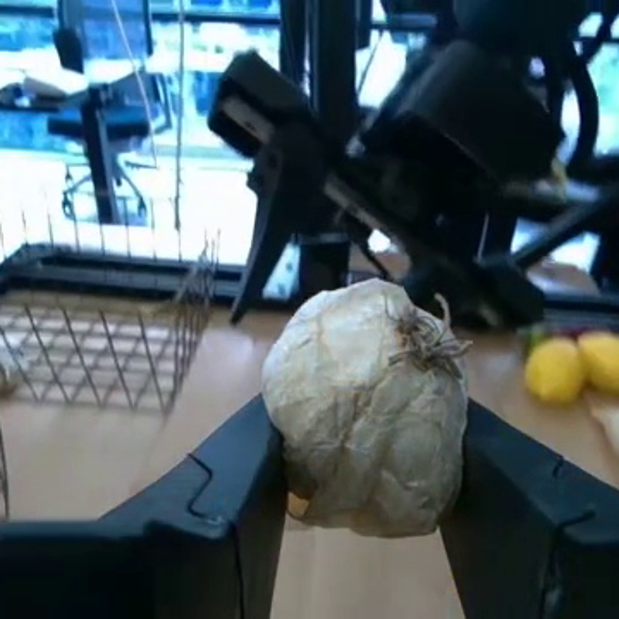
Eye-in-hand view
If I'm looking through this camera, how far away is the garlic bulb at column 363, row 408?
3.2 inches
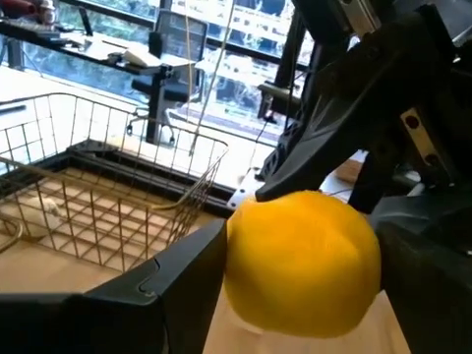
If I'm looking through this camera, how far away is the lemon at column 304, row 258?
3.5 inches
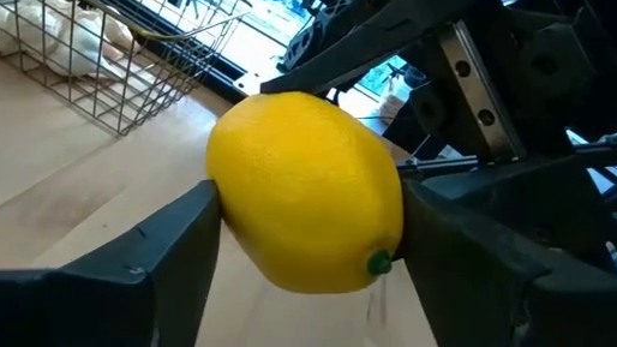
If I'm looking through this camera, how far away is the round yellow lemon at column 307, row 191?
3.6 inches
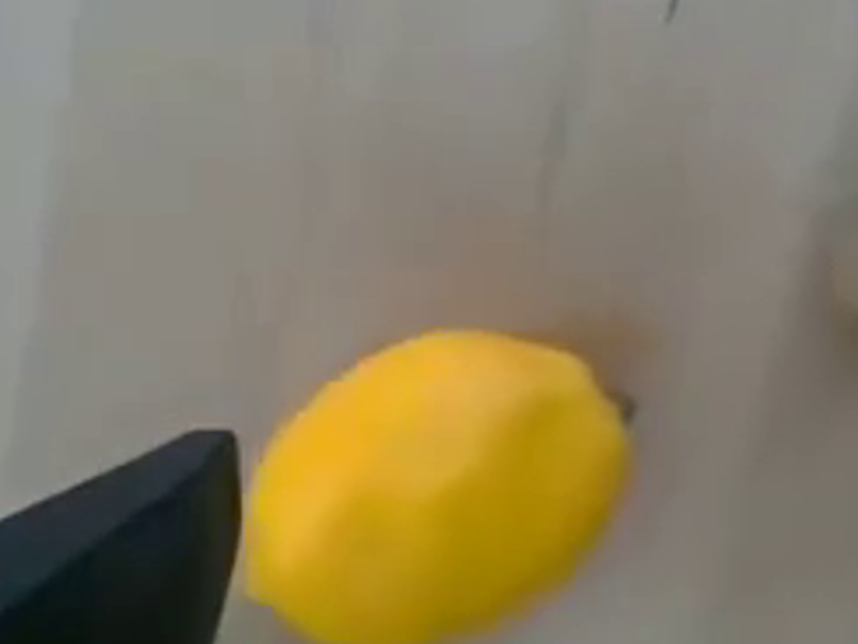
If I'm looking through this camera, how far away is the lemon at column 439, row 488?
7.0 inches
